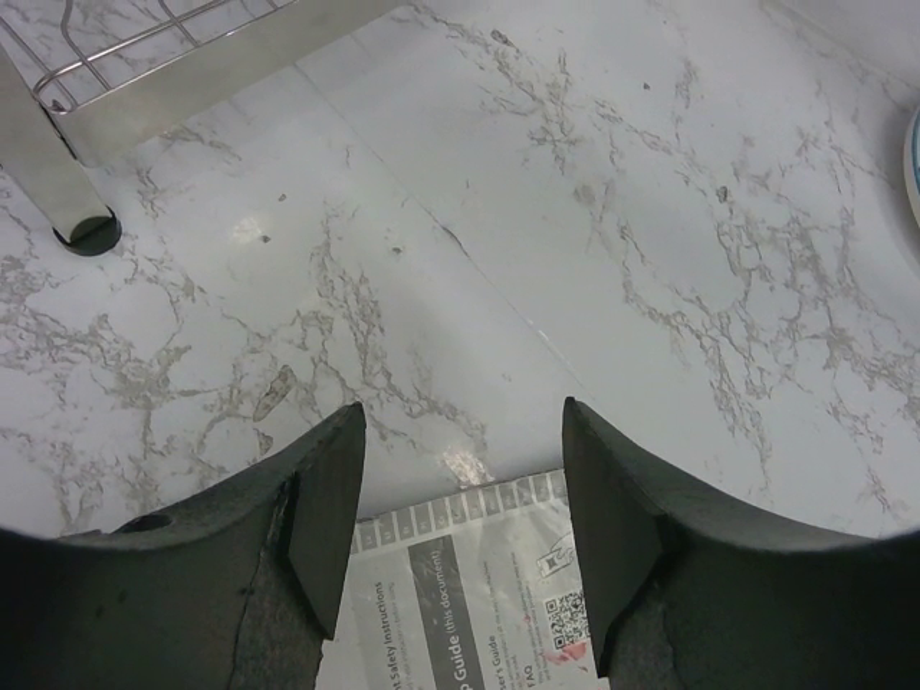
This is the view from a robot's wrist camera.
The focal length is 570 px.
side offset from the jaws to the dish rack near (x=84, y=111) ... Left 11.8 centimeters
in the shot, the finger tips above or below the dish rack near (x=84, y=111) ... Below
